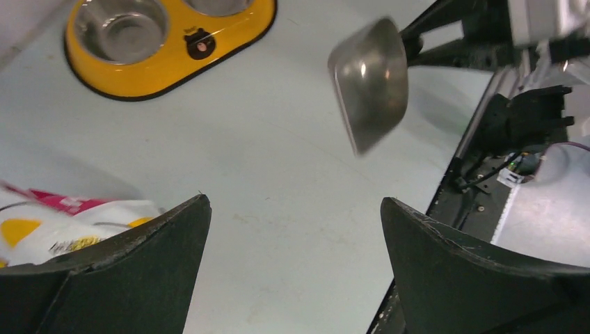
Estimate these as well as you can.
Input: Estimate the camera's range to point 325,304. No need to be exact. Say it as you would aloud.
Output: Eighteen inches
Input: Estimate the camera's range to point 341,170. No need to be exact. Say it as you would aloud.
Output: Twenty inches
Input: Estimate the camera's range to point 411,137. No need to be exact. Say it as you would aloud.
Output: Twenty-two inches
